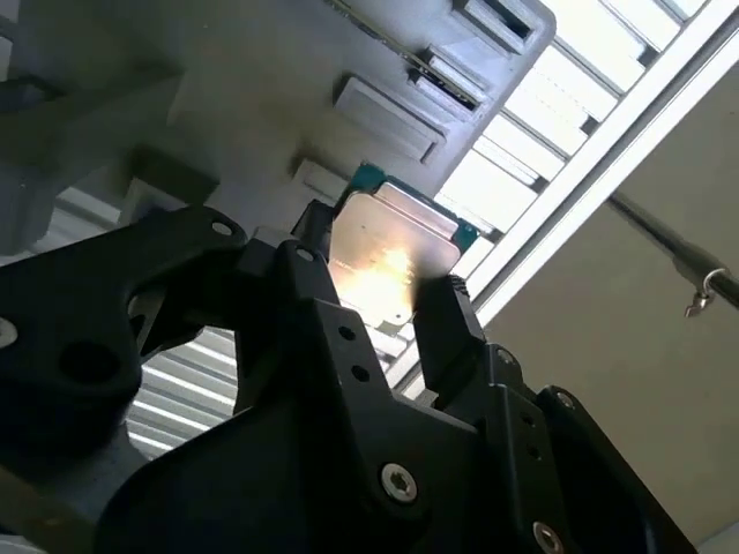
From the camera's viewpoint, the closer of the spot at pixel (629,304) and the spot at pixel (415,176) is the spot at pixel (415,176).
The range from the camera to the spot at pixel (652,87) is 23.9 centimetres.
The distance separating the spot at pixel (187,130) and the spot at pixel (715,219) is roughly 144.8 centimetres.
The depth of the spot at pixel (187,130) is 23.9 centimetres.
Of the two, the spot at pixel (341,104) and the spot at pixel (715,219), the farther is the spot at pixel (715,219).
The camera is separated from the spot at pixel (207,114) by 23.5 centimetres.
